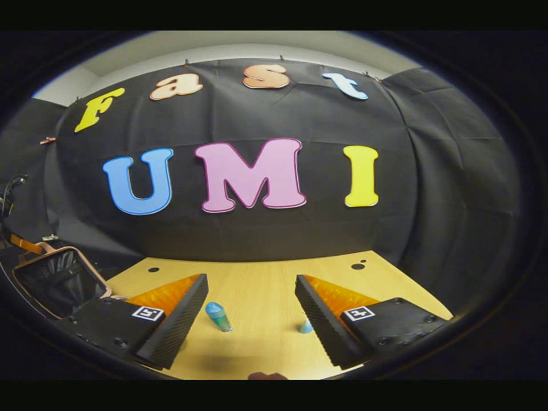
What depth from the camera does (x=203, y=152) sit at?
552 mm

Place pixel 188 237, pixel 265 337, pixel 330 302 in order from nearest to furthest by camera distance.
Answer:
pixel 330 302 → pixel 265 337 → pixel 188 237

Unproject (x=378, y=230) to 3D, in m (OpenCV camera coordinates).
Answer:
(0.514, 0.119, 0.704)

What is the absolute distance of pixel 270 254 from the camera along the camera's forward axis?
69.5 cm

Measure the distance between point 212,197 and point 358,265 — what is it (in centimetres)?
67.5

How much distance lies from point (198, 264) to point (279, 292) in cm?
42.0

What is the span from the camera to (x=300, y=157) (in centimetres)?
59.5

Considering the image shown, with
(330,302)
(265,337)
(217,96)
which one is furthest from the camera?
(217,96)

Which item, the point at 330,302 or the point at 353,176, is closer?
the point at 330,302

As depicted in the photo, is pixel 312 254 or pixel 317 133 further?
pixel 312 254

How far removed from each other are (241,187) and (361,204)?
49.5 cm

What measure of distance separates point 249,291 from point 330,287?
0.499 m

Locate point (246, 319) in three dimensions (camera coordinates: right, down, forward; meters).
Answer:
(-0.061, 0.358, 0.371)

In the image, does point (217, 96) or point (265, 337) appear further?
point (217, 96)

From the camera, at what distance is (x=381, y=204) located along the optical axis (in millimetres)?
669

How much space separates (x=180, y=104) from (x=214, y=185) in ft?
1.423

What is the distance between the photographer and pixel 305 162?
601mm

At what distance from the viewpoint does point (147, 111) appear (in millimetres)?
478

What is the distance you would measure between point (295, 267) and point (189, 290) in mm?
634

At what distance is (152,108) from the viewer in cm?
47.8

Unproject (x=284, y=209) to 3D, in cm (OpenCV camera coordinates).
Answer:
(3.9, 1.5, 64.1)

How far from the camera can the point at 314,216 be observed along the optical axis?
658mm

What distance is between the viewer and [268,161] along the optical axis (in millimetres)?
587
